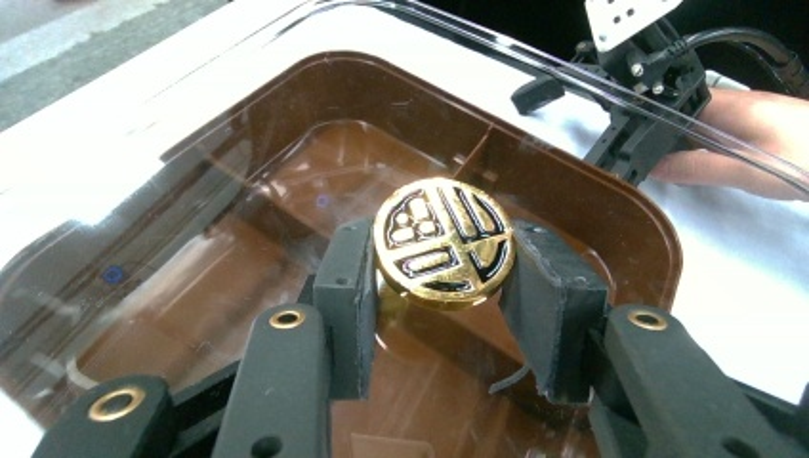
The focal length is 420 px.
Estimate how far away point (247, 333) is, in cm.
22.9
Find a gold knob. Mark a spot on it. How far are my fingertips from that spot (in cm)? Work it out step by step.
Where the fingertips would meet: at (439, 256), depth ≈ 11.4 cm
Gold knob: at (443, 239), depth ≈ 9.6 cm
Forward = object depth − fingertip depth = 9.6 − 11.4 = -1.8 cm
Right of the fingertips ≈ -0.1 cm
Down from the fingertips ≈ -0.5 cm
Total distance = √(forward² + right² + down²) = √((-1.8)² + (-0.1)² + (-0.5)²) = 1.9 cm
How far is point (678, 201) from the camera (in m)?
0.331
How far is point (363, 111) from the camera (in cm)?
31.8
